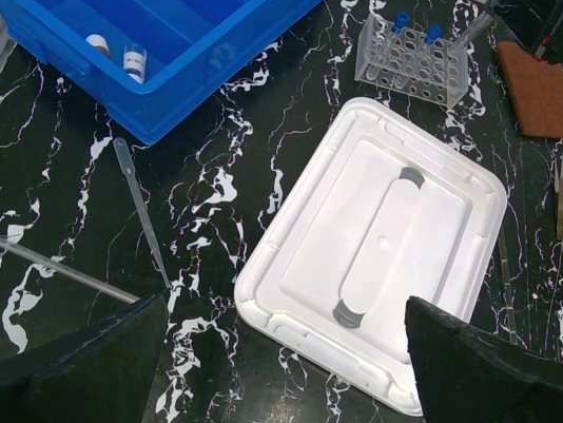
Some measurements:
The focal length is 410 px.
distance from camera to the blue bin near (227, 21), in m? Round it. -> 0.37 m
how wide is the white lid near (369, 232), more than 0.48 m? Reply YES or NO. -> NO
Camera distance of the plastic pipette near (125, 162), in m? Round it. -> 0.39 m
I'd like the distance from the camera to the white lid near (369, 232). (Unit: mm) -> 428 mm
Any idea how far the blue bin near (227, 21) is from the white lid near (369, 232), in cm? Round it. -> 24 cm
